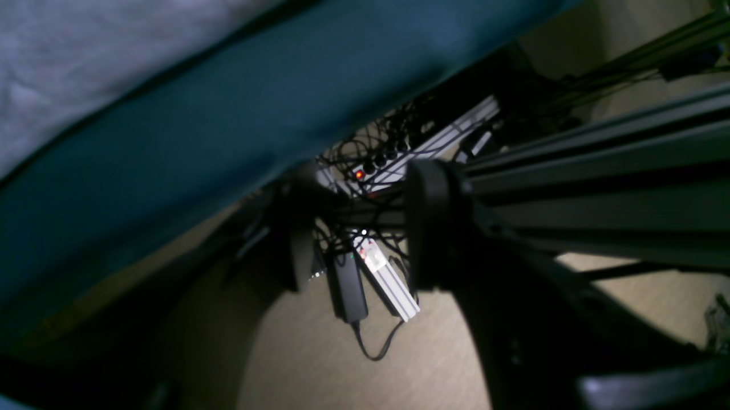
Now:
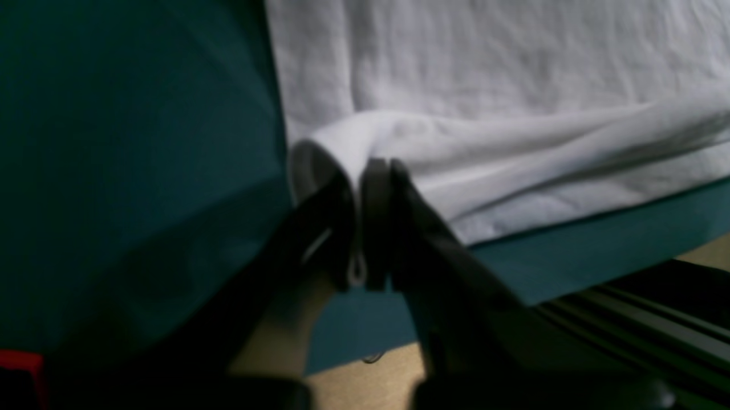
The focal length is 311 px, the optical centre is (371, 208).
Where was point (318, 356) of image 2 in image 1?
[17, 276]
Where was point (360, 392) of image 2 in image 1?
[383, 392]
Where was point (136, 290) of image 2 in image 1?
out of view
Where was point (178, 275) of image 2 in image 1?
out of view
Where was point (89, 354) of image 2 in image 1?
out of view
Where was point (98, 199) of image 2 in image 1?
out of view
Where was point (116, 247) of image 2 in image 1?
out of view
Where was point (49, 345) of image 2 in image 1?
out of view
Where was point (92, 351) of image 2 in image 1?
out of view
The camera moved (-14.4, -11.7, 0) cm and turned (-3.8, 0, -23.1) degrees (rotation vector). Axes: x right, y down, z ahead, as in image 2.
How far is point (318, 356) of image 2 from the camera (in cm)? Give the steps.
In image 1: (17, 276)
Lens distortion: too large to triangulate
Estimated depth ≈ 14.6 cm
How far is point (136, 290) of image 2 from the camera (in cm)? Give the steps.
In image 1: out of view, so can't triangulate
Estimated depth ≈ 12.4 cm
